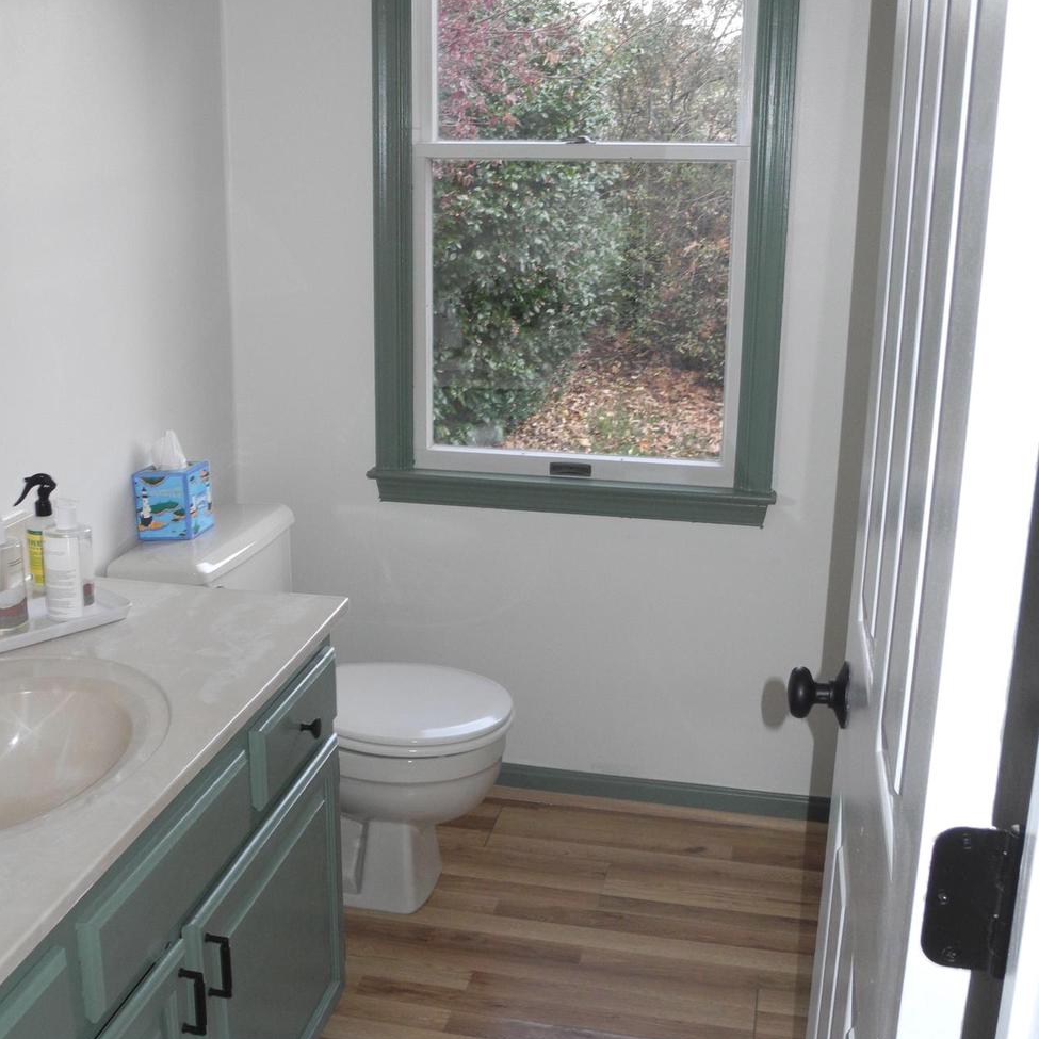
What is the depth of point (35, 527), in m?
2.063
